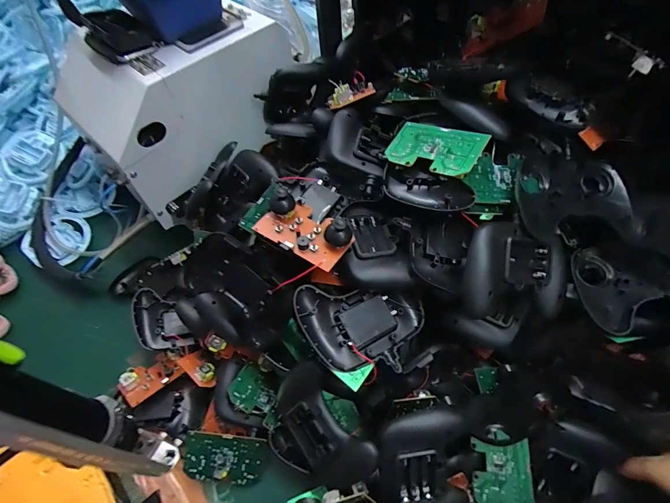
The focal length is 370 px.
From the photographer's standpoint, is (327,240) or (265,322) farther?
(265,322)

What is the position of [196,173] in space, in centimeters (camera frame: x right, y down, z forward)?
(-21.8, -12.3, 57.8)

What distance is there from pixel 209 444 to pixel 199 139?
1.355 feet

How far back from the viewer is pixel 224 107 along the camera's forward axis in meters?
0.553

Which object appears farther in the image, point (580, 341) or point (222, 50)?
point (222, 50)

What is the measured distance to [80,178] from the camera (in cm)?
74.0

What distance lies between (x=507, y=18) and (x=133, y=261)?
2.103 ft

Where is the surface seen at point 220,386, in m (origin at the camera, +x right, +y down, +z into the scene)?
(-0.143, 0.168, 0.460)

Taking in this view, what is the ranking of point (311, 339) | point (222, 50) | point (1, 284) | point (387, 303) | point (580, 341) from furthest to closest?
1. point (1, 284)
2. point (222, 50)
3. point (580, 341)
4. point (387, 303)
5. point (311, 339)

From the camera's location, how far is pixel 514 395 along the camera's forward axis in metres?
0.405

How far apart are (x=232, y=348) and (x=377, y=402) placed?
19.7 centimetres

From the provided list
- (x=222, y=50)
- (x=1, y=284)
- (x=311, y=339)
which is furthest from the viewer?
(x=1, y=284)

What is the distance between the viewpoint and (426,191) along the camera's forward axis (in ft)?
1.235

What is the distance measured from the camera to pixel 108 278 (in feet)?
2.047

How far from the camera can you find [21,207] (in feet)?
2.298

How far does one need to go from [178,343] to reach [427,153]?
1.385ft

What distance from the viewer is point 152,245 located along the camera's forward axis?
644 millimetres

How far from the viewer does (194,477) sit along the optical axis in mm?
438

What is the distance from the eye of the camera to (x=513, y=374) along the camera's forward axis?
44.3 cm

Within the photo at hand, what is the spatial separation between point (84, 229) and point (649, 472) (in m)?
0.859

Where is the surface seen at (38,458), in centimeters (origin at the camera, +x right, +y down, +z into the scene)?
(-36.2, 25.3, 45.1)

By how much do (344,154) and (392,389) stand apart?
0.253m

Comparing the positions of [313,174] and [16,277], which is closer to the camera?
[313,174]
